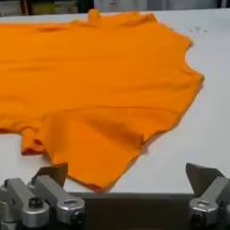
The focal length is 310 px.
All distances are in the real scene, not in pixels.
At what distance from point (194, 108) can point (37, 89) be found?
0.732 ft

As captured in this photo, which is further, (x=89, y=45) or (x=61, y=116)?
(x=89, y=45)

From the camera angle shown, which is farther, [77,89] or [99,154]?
[77,89]

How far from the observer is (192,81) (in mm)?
439

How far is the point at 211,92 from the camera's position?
1.406 ft

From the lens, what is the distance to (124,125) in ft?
1.126

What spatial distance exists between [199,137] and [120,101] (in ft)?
0.380

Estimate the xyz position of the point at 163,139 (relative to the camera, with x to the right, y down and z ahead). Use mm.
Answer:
(54, 26, 346)

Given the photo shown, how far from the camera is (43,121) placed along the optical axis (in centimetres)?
36.9

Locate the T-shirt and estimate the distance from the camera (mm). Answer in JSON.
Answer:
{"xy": [33, 77], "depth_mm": 484}

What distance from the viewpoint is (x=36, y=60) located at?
1.766 feet

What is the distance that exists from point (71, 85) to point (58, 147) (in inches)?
5.94

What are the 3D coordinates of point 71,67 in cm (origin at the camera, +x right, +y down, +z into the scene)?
(-7.1, -7.9, 50.9)

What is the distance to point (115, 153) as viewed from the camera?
1.053ft

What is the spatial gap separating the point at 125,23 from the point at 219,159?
439mm

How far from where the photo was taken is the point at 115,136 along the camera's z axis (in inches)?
13.39

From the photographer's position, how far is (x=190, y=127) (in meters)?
0.362

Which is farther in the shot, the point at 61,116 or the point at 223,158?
the point at 61,116
